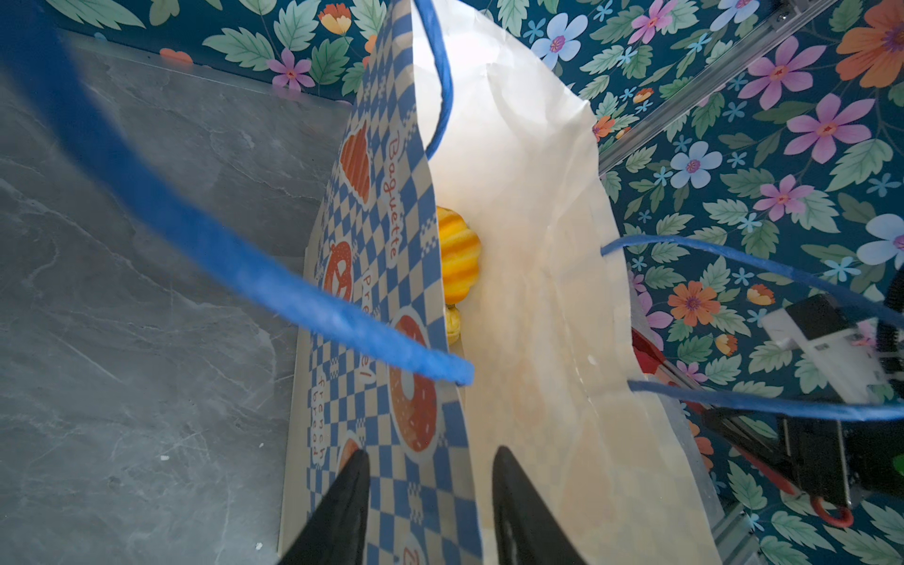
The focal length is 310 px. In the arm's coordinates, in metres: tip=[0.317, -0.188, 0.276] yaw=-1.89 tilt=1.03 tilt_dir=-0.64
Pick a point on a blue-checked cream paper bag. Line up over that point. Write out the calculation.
Blue-checked cream paper bag: pixel (522, 159)
Going straight down, the gripper lands at: (433, 466)
Offset right in the picture ~ 0.094 m
Offset up in the picture ~ 0.196 m
Picture right, in the arm's axes = (cos(yaw), sin(yaw)) = (cos(-1.89), sin(-1.89)) = (-0.314, -0.949)
Picture up, in the arm's axes = (-sin(yaw), cos(yaw)) = (0.949, -0.314)
Move = offset right * picture right + offset up * picture up = 0.094 * (-0.314, -0.949) + 0.196 * (0.949, -0.314) = (0.156, -0.151) m
Target = tip + move = (0.317, -0.188) + (0.156, -0.151) = (0.473, -0.339) m
Distance to move = sqrt(0.156**2 + (-0.151)**2) = 0.217 m
Already lined up (within 0.02 m)? 0.217 >= 0.02, so no
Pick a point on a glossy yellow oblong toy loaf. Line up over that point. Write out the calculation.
Glossy yellow oblong toy loaf: pixel (459, 242)
Going straight down, the gripper lands at: (433, 466)
Offset right in the picture ~ 0.088 m
Offset up in the picture ~ 0.173 m
Picture right, in the arm's axes = (cos(yaw), sin(yaw)) = (cos(-1.89), sin(-1.89)) = (-0.314, -0.949)
Picture up, in the arm's axes = (-sin(yaw), cos(yaw)) = (0.949, -0.314)
Move = offset right * picture right + offset up * picture up = 0.088 * (-0.314, -0.949) + 0.173 * (0.949, -0.314) = (0.137, -0.138) m
Target = tip + move = (0.317, -0.188) + (0.137, -0.138) = (0.454, -0.326) m
Distance to move = sqrt(0.137**2 + (-0.138)**2) = 0.194 m
Already lined up (within 0.02 m)? 0.194 >= 0.02, so no
